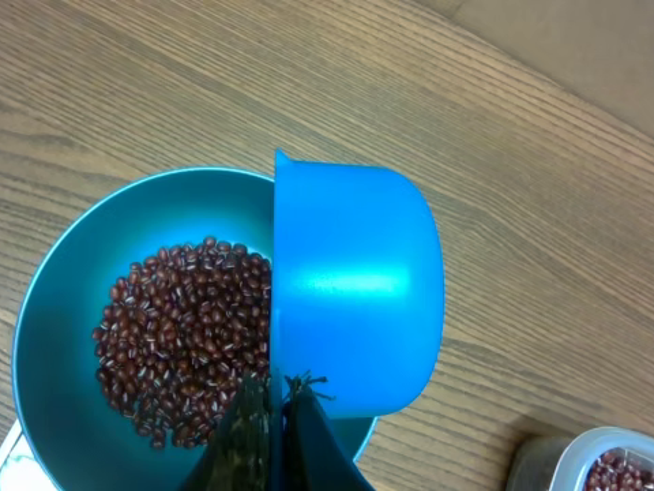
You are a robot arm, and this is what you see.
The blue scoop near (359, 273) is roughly 42 mm across.
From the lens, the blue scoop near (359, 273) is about 104 mm away.
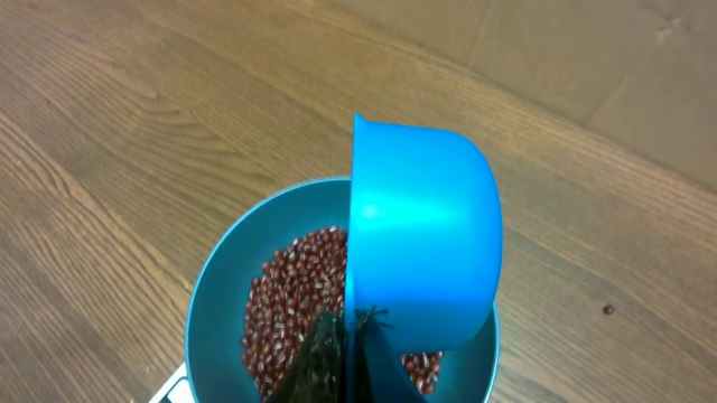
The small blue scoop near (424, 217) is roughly 43 mm across.
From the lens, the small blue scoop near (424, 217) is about 97 mm away.
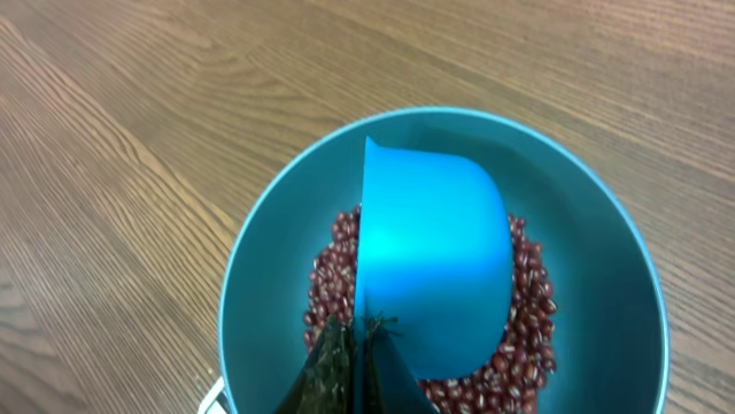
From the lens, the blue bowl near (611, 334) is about 146 mm away.
